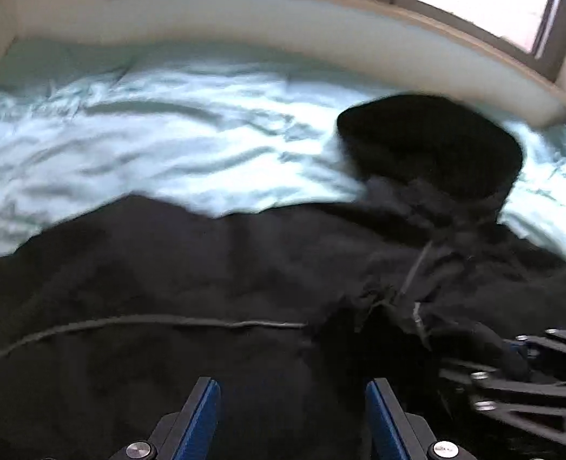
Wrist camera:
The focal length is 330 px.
How far is the point at (362,459) from me, looking through this camera?
A: 234 millimeters
B: 145 millimeters
B
What distance separates the point at (202,307) from the camera?
A: 122 millimeters
B: 198 millimeters
B
Which is closer to the camera if you compare the point at (189,179) and the point at (340,45)?
A: the point at (189,179)
B: the point at (340,45)
A
